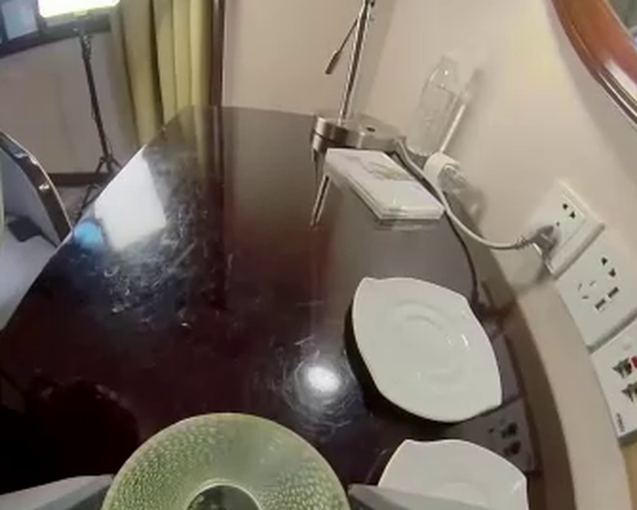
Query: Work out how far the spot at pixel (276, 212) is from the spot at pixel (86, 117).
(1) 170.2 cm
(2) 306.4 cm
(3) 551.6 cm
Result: 1
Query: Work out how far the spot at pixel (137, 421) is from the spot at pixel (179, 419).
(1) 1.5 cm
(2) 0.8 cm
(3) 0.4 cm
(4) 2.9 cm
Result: 4
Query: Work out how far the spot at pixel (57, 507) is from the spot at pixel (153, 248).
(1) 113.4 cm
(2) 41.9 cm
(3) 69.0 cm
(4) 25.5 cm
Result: 4
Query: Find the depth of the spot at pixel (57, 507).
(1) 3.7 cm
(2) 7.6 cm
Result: 1
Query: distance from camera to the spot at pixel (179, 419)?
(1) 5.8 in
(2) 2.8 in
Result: 1
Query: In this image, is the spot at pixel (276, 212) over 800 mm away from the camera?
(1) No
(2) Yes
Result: 1
